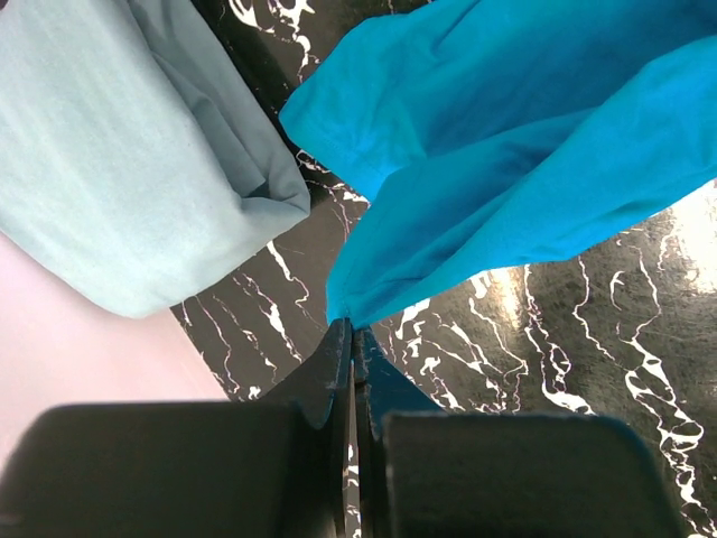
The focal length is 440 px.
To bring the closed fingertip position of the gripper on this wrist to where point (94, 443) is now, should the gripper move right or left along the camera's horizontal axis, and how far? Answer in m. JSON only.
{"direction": "left", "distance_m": 0.018}

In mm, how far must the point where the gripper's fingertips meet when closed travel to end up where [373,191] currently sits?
155

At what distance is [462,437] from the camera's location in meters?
0.032

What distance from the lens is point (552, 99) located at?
0.770 feet

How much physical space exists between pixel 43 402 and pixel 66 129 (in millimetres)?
225

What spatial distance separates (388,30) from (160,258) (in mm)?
206

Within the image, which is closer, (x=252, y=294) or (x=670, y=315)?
(x=670, y=315)

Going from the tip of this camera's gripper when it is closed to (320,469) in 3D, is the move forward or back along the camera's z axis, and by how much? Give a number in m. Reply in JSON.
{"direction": "back", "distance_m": 0.099}

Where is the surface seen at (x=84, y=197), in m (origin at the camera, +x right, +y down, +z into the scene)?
(-0.190, -0.052, 0.298)

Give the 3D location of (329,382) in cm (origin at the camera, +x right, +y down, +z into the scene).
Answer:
(-0.6, 2.2, 8.9)

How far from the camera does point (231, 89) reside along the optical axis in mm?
285

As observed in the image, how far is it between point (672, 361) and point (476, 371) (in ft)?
0.419

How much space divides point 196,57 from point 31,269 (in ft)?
0.797

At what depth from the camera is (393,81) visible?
25.1cm

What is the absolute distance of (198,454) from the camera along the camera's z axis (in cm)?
3.1

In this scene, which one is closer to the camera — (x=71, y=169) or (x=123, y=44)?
(x=123, y=44)

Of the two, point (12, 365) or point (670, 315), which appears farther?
point (12, 365)

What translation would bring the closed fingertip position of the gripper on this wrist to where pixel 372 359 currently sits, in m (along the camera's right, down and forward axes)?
(0.005, 0.001, -0.046)

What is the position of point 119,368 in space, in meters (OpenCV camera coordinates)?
(-0.229, 0.090, 0.413)

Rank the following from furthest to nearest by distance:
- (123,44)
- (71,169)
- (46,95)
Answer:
(71,169) → (46,95) → (123,44)

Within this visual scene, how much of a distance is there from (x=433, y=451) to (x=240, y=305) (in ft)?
1.228

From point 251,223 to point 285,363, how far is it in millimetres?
183

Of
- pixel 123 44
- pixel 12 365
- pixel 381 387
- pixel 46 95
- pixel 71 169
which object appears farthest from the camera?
pixel 12 365

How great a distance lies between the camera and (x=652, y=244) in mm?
254

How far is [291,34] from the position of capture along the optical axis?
0.876 ft

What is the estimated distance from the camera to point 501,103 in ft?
0.797

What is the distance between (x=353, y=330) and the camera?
13.1 centimetres
